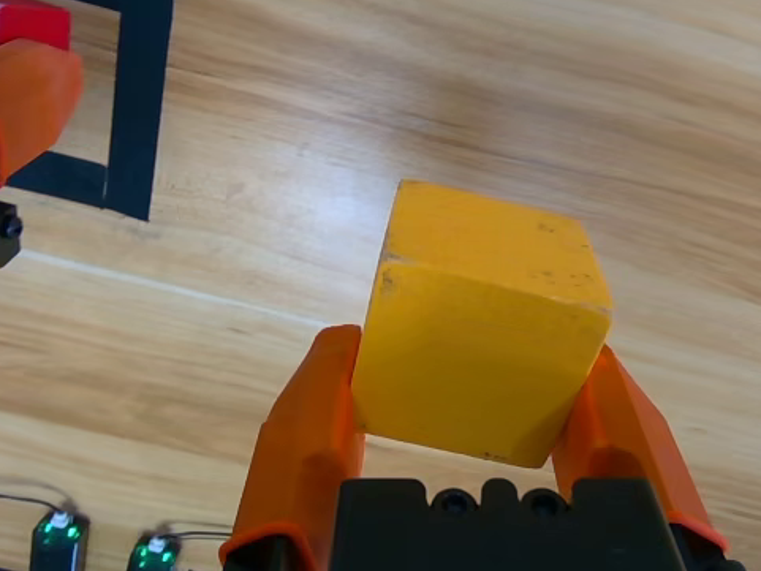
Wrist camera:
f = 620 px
The yellow cube located at (489, 315) is approximately 0.042m in width.
